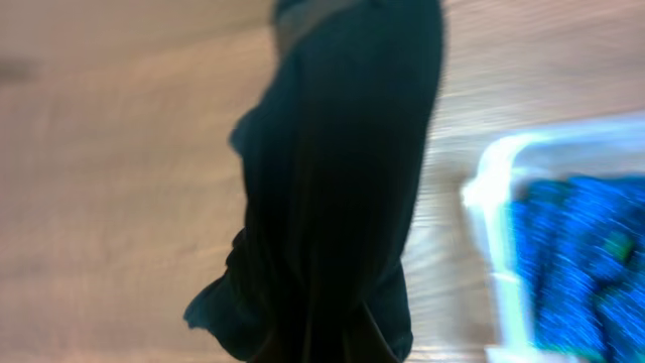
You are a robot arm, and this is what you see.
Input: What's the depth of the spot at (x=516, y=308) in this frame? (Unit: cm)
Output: Roughly 31.3 centimeters from the viewpoint.
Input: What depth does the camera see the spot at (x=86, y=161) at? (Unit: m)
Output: It's about 0.422 meters away.
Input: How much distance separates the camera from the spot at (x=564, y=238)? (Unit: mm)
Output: The spot at (x=564, y=238) sits about 278 millimeters away.
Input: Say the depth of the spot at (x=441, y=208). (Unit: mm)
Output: About 338 millimeters.
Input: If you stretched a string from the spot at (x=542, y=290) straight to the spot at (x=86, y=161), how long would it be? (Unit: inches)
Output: Approximately 21.1 inches.
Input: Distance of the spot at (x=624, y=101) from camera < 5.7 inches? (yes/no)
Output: No.
